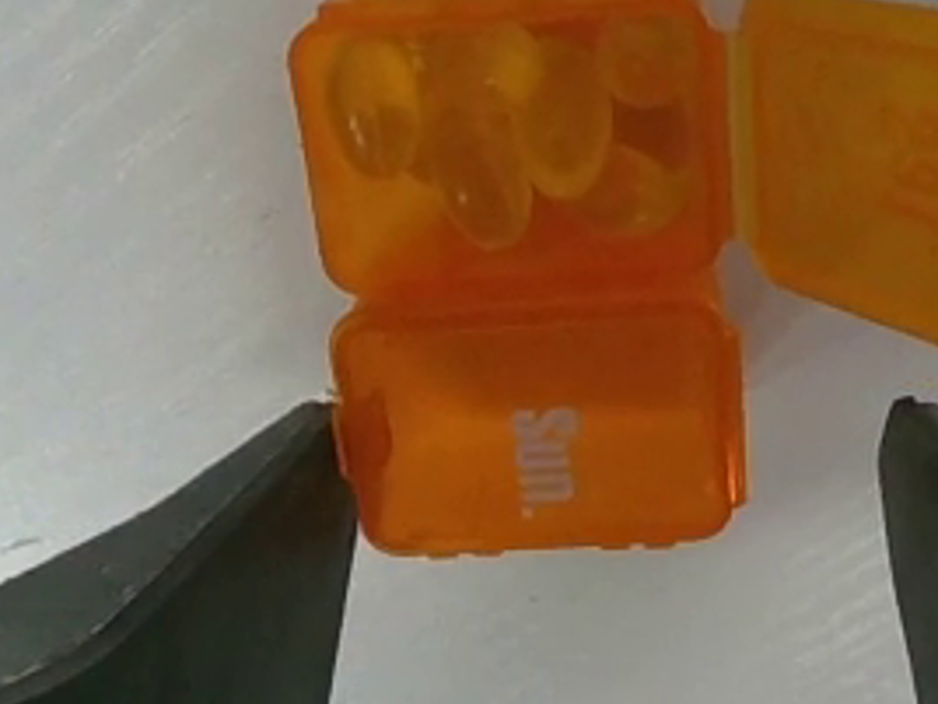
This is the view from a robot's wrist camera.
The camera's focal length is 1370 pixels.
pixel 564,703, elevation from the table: 0 cm
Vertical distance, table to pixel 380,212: 2 cm
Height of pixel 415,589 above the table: 0 cm
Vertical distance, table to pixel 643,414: 3 cm
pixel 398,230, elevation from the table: 2 cm
